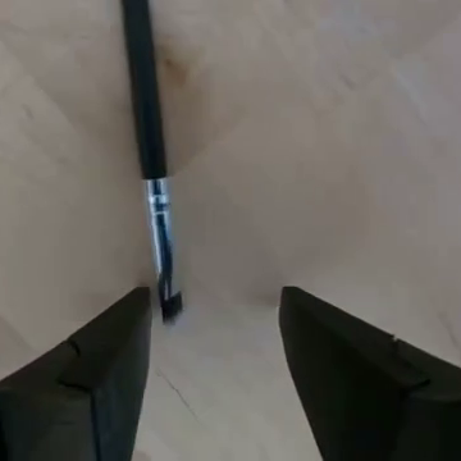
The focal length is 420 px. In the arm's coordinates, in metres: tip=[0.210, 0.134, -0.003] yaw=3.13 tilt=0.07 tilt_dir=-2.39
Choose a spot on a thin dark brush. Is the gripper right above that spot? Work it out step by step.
Thin dark brush: pixel (147, 142)
Where the gripper would land: (209, 290)
Error right in the picture ≈ -0.016 m
Error up in the picture ≈ 0.041 m
Picture right, in the arm's axes = (cos(yaw), sin(yaw)) = (cos(3.13), sin(3.13)) = (-1.000, 0.012)
Picture up, in the arm's axes = (-sin(yaw), cos(yaw)) = (-0.012, -1.000)
Move = error right × picture right + error up × picture up = -0.016 × (-1.000, 0.012) + 0.041 × (-0.012, -1.000) = (0.016, -0.041) m
Goal = tip + move = (0.210, 0.134) + (0.016, -0.041) = (0.226, 0.093) m
Length of the move = √(0.016² + (-0.041)²) = 0.044 m
Lined up (within 0.02 m)? 0.044 ≥ 0.02, so no
